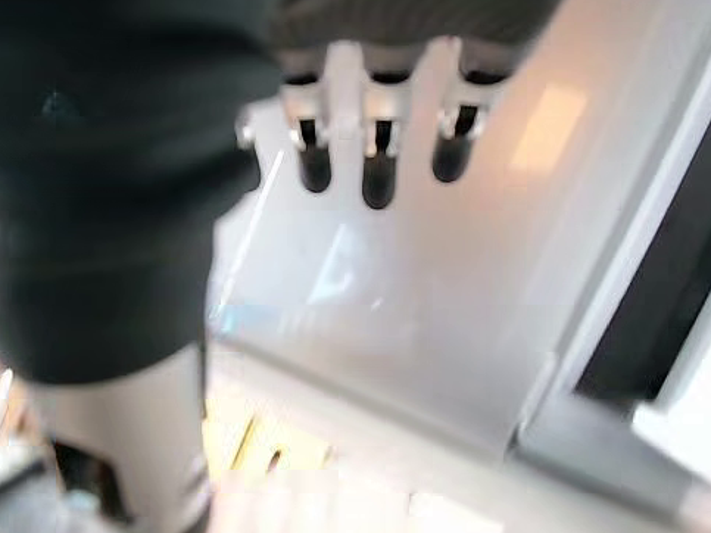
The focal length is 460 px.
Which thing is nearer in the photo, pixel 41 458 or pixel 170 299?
pixel 170 299

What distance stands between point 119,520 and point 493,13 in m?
0.113

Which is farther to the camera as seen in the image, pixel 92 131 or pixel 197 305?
pixel 197 305

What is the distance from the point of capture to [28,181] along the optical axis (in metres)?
0.051

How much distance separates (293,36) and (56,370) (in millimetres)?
64

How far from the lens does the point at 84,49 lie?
0.046 meters

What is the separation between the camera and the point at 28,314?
0.058 metres

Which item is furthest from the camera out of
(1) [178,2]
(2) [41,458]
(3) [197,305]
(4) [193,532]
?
(2) [41,458]

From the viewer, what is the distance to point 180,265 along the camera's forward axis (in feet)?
0.207

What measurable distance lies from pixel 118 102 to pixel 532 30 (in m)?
0.071

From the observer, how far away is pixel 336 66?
24.3cm

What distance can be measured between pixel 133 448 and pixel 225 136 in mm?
54

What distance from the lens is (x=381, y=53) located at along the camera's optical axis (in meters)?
0.126

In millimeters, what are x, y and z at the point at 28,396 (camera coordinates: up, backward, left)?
(-21, -68, 52)

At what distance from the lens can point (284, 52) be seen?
0.274 ft

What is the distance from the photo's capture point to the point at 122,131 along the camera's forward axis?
0.052m

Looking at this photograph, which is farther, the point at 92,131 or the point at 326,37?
the point at 326,37

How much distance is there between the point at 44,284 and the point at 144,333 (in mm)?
14

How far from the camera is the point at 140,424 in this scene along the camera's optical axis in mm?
73

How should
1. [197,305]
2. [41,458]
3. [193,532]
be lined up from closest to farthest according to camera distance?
1. [197,305]
2. [193,532]
3. [41,458]

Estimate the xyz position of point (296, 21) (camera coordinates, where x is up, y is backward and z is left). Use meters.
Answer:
(0.037, -0.074, 0.009)

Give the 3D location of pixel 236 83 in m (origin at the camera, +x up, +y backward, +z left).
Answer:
(0.023, -0.060, 0.015)

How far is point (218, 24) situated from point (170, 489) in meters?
0.080
